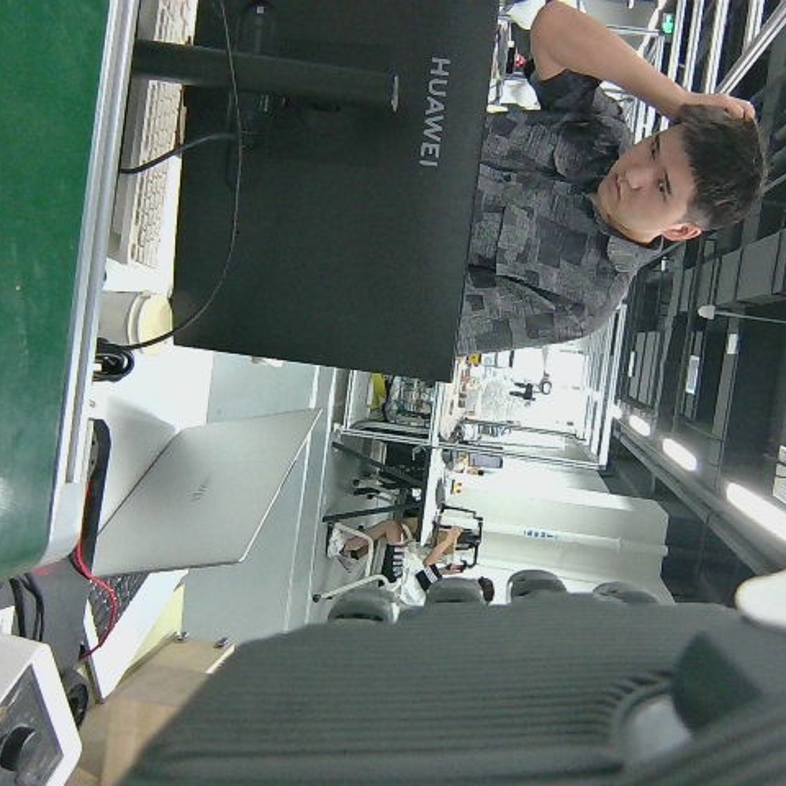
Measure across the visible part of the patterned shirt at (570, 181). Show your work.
Actual size ≈ 38.9 cm
Opposite edges: (551, 343), (584, 76)
Apparent size = √((584 − 551)² + (343 − 76)²) = 269 px
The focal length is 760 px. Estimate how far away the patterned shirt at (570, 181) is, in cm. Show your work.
Depth = focal length × actual size / apparent size = 760 × 38.9 / 269 = 109.9 cm
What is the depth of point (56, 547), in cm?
38.7
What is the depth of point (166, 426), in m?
0.958
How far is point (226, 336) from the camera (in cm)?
81.2
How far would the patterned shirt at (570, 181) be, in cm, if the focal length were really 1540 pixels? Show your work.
Depth = focal length × actual size / apparent size = 1540 × 38.9 / 269 = 222.7 cm
